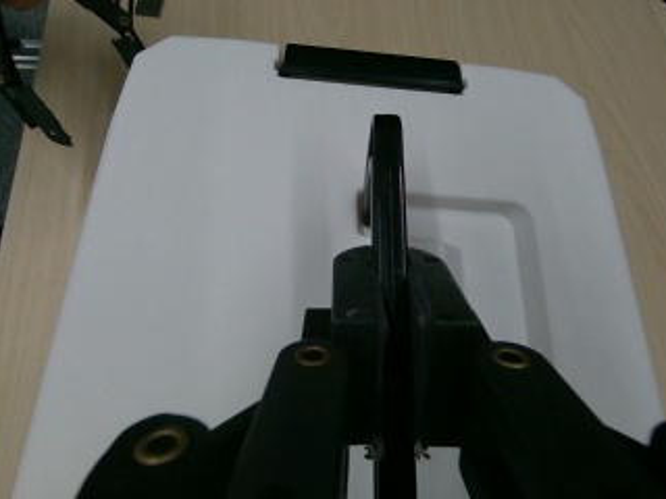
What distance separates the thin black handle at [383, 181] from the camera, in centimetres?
approx. 10.3cm

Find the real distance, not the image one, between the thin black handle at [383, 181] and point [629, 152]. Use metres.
approx. 0.382m

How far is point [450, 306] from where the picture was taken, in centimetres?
approx. 7.8cm

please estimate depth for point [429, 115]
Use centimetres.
approx. 16.3cm

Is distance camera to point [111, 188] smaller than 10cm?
no

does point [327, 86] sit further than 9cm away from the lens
yes

